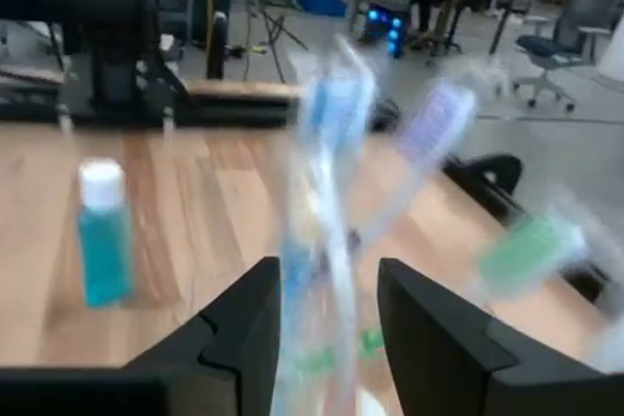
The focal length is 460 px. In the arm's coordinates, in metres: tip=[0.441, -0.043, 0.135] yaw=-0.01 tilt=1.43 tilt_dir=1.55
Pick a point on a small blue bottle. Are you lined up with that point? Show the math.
Small blue bottle: pixel (106, 231)
Where the gripper would land if lowered vertically: below the image
Error right in the image ≈ -0.103 m
Error up in the image ≈ 0.135 m
Image right, in the arm's axes = (cos(yaw), sin(yaw)) = (cos(-0.01), sin(-0.01)) = (1.000, -0.010)
Image up, in the arm's axes = (-sin(yaw), cos(yaw)) = (0.010, 1.000)
Move = error right × image right + error up × image up = -0.103 × (1.000, -0.010) + 0.135 × (0.010, 1.000) = (-0.102, 0.136) m
Target = tip + move = (0.441, -0.043) + (-0.102, 0.136) = (0.339, 0.093) m
Length of the move = √((-0.102)² + 0.136²) = 0.170 m
Lined up (within 0.02 m)? 0.170 ≥ 0.02, so no
